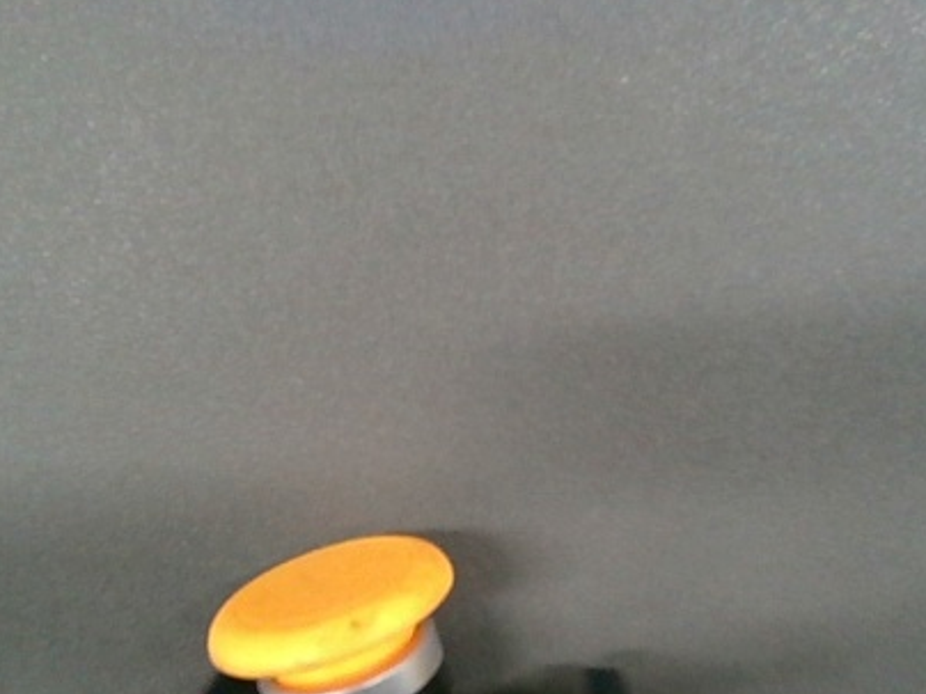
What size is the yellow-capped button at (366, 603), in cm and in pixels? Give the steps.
True span ≈ 4.0 cm
Edges: (215, 664), (451, 570)
Span in the image = √((451 − 215)² + (664 − 570)²) = 254 px
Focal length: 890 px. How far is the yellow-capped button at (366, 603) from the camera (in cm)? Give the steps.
Distance from the camera = focal length × true span / span in the image = 890 × 4.0 / 254 = 14.0 cm
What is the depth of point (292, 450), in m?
0.16
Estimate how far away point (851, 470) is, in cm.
15.8
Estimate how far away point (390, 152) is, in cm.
14.9
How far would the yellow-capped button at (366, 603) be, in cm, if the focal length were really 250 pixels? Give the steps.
Distance from the camera = focal length × true span / span in the image = 250 × 4.0 / 254 = 3.9 cm
